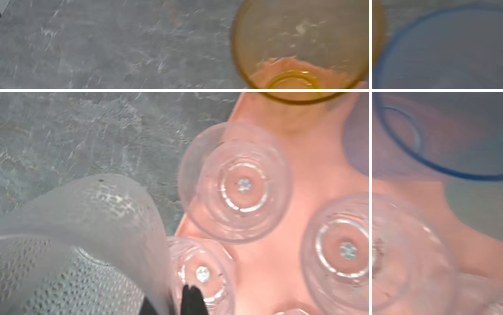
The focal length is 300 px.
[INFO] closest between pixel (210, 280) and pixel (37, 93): Pixel (210, 280)
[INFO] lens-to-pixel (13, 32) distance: 37.2 cm
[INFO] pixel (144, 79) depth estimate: 34.4 cm
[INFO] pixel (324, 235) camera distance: 30.7 cm
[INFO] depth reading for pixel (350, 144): 30.2 cm
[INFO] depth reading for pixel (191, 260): 31.2 cm
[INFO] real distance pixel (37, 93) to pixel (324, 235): 38.7 cm
